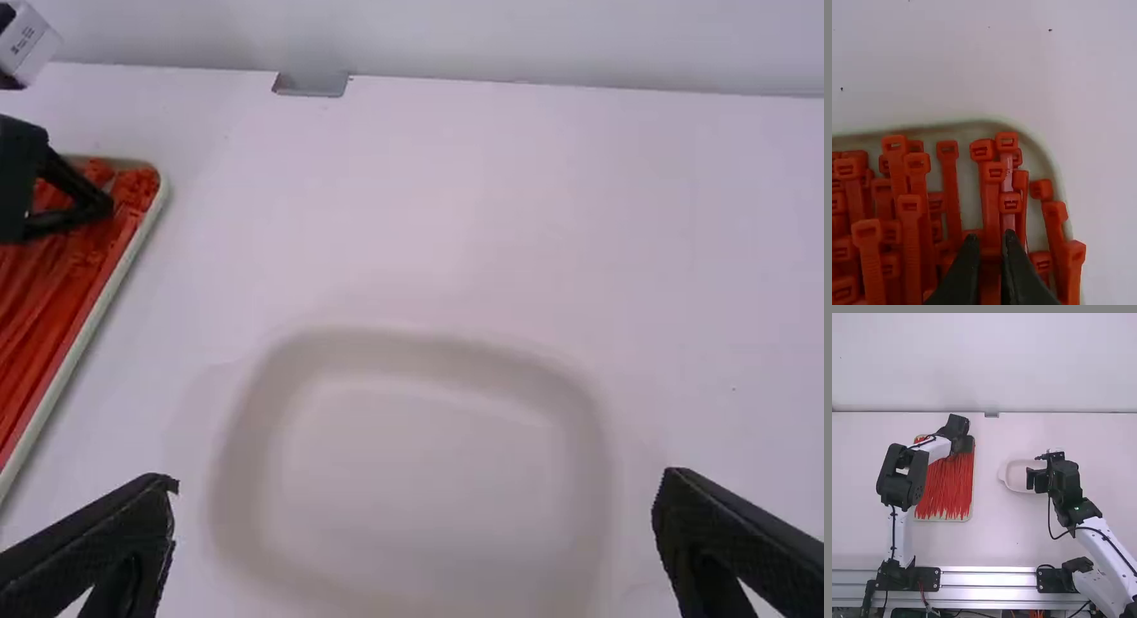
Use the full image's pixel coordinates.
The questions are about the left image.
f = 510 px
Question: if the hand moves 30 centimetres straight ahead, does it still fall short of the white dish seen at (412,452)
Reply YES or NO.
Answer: NO.

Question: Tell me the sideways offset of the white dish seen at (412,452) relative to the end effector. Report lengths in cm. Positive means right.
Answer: -0.2

